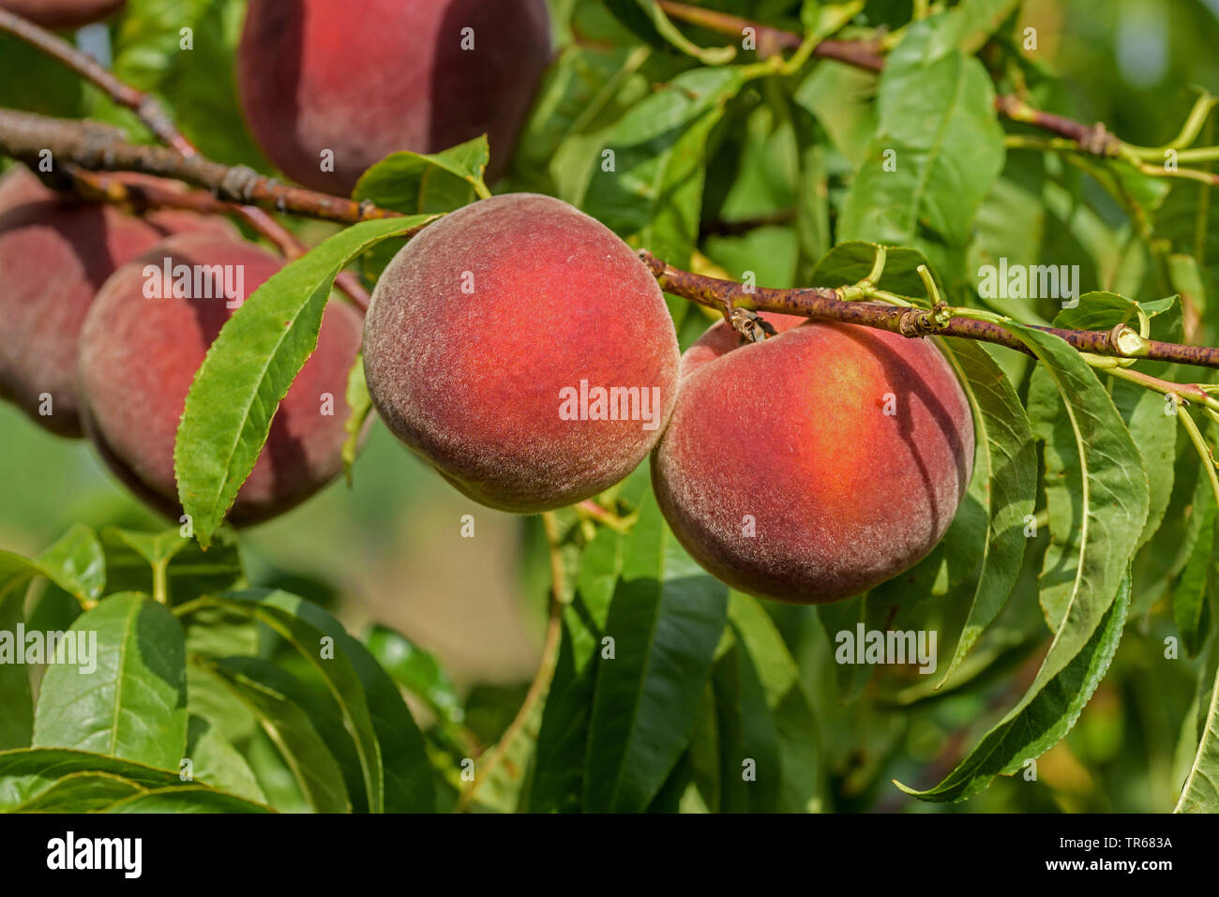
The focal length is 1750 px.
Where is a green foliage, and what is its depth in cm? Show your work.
Location: (257, 373)
Endpoints: (182, 504), (365, 222)
Size in the image = sqrt((365 - 182)^2 + (504 - 222)^2) = 336 px
Physical size ≈ 7.4 cm
Distance = focal length * physical size / size in the image = 1750 * 7.4 / 336 = 38.5 cm
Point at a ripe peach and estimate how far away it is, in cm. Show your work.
Location: (520, 352)
Endpoints: (411, 240), (635, 465)
Size in the image = sqrt((635 - 411)^2 + (465 - 240)^2) = 317 px
Physical size ≈ 6.9 cm
Distance = focal length * physical size / size in the image = 1750 * 6.9 / 317 = 38.1 cm
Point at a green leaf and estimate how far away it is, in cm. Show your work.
Location: (1000, 486)
Endpoints: (940, 686), (994, 360)
Size in the image = sqrt((994 - 940)^2 + (686 - 360)^2) = 330 px
Physical size ≈ 7.6 cm
Distance = focal length * physical size / size in the image = 1750 * 7.6 / 330 = 40.3 cm
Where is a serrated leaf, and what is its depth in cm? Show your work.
Location: (1098, 498)
Endpoints: (1061, 340), (1088, 640)
Size in the image = sqrt((1088 - 1061)^2 + (640 - 340)^2) = 301 px
Physical size ≈ 6.5 cm
Distance = focal length * physical size / size in the image = 1750 * 6.5 / 301 = 37.8 cm
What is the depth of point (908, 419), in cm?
38.8
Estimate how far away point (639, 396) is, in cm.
38.9
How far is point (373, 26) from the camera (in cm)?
53.6
